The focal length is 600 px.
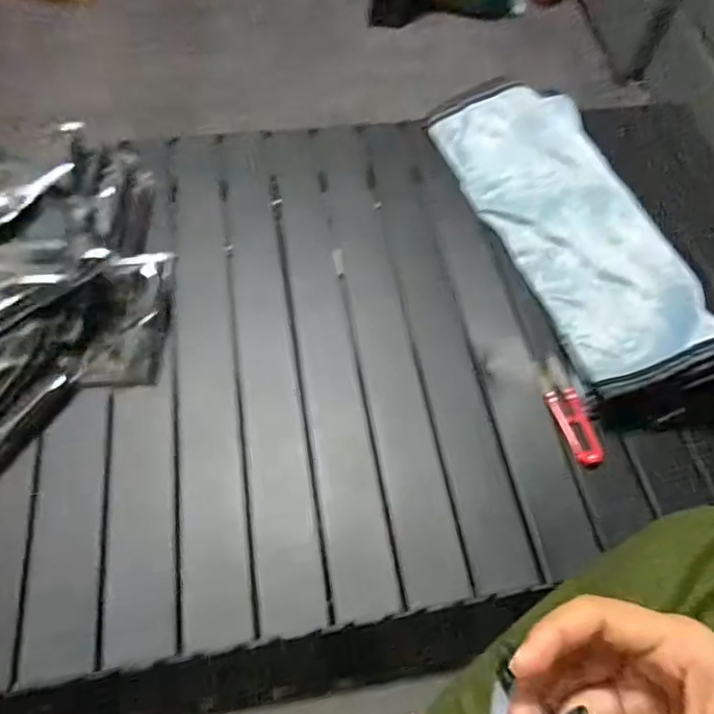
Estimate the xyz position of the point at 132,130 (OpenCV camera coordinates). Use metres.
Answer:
(-0.677, -0.685, 1.855)

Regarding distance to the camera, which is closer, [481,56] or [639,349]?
[639,349]

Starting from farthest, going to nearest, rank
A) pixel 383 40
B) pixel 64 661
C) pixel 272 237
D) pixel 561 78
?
pixel 383 40, pixel 561 78, pixel 272 237, pixel 64 661

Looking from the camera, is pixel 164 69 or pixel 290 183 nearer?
pixel 290 183

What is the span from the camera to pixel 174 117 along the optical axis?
1.91 metres

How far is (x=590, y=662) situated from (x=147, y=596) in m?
0.36

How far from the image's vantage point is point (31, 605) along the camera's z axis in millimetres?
475

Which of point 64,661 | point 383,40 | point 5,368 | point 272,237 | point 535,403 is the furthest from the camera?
point 383,40

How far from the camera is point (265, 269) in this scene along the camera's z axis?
65.3 cm

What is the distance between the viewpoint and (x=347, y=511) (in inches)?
20.25

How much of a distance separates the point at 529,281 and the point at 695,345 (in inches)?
7.03

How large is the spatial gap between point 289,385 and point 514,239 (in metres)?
0.30

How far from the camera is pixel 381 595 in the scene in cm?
48.4

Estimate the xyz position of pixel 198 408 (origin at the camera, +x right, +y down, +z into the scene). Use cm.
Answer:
(-14.7, 4.8, 56.3)

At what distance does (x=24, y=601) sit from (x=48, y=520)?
6.3 centimetres

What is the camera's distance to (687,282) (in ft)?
1.94

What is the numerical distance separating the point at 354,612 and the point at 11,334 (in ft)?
1.22

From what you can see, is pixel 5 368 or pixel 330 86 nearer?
pixel 5 368

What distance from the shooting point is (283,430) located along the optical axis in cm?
55.4

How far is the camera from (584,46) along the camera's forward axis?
5.059 feet

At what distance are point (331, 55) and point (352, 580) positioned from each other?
1752 millimetres

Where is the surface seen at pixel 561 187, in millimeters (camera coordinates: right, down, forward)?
(241, -199, 699)

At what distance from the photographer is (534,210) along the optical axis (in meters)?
0.67
